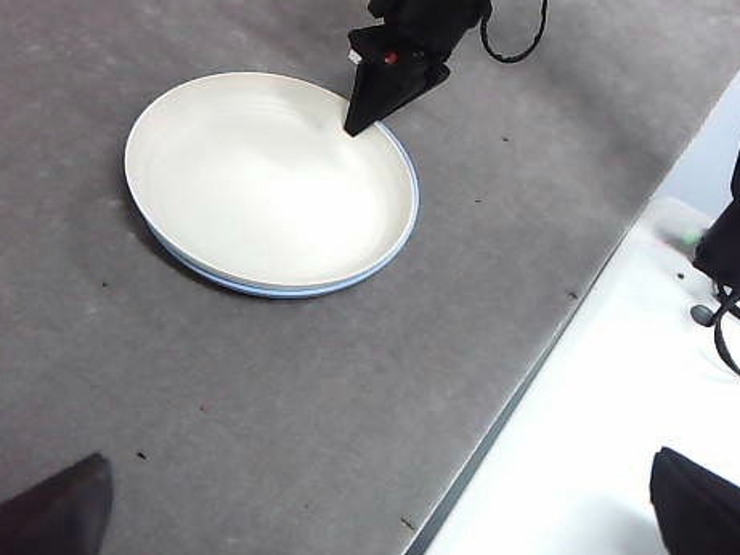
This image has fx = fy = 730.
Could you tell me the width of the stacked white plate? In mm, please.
205 millimetres
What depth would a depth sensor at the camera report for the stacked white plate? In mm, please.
545 millimetres
